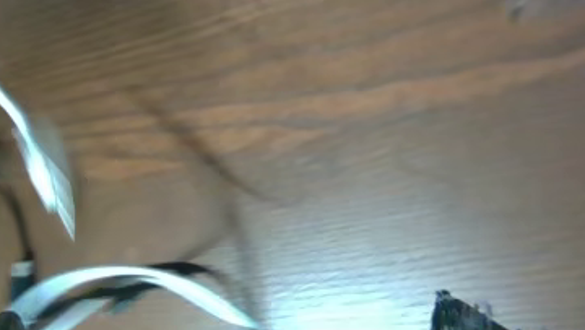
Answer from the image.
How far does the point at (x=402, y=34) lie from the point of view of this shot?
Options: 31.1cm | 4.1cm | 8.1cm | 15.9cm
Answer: 31.1cm
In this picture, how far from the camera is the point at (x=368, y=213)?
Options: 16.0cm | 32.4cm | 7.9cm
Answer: 32.4cm
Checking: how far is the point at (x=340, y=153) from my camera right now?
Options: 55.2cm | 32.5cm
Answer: 32.5cm
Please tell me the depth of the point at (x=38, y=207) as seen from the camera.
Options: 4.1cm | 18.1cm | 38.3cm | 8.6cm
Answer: 38.3cm
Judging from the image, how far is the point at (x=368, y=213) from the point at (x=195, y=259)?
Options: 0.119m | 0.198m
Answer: 0.119m
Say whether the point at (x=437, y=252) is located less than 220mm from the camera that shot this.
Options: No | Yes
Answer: No
